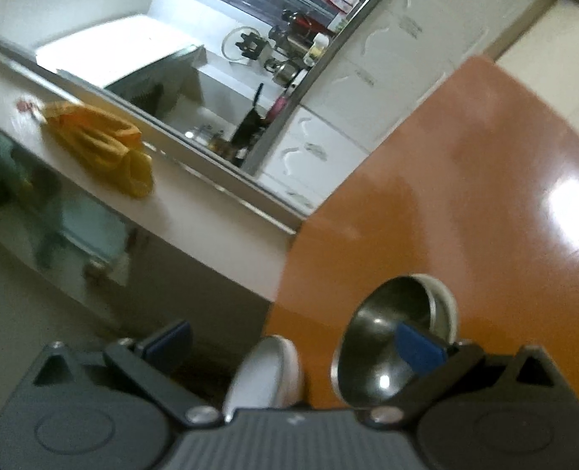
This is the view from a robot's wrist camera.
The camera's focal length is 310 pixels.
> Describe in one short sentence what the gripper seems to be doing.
It seems to be picking up or placing a bowl or cup.
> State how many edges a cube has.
A cube has twelve edges.
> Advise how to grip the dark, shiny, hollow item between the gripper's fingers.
Pinch its rim gently.
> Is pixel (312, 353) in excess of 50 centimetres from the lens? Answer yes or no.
no
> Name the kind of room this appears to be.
A kitchen
